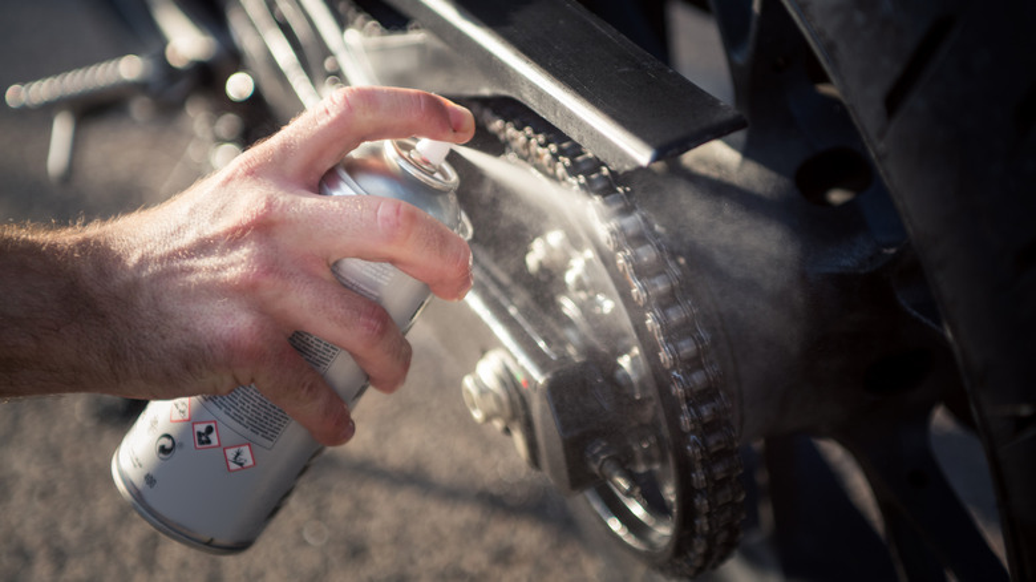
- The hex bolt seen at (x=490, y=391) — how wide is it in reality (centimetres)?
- Around 3.0 centimeters
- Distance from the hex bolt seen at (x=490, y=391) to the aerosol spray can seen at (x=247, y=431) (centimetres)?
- Around 10.0 centimeters
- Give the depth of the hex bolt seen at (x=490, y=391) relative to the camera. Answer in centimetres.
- Around 50.2 centimeters
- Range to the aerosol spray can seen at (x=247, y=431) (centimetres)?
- Around 47.5 centimeters
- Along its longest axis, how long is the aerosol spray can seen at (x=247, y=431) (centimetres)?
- Around 19.2 centimeters
